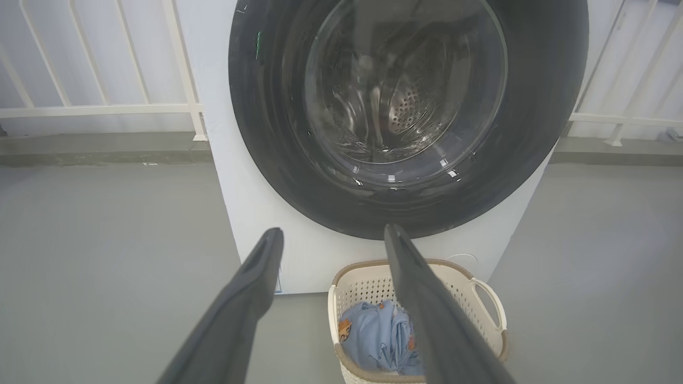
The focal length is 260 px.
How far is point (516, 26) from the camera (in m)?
0.332
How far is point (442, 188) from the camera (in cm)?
45.7
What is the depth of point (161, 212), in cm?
91.8
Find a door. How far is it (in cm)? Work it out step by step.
Position in the image: (255, 133)
Edge pixels: (236, 120), (568, 120)
Apparent span = 568 - 236 = 332 px
Real span ≈ 48.9 cm
Depth = focal length × real span / apparent span = 260 × 48.9 / 332 = 38.3 cm
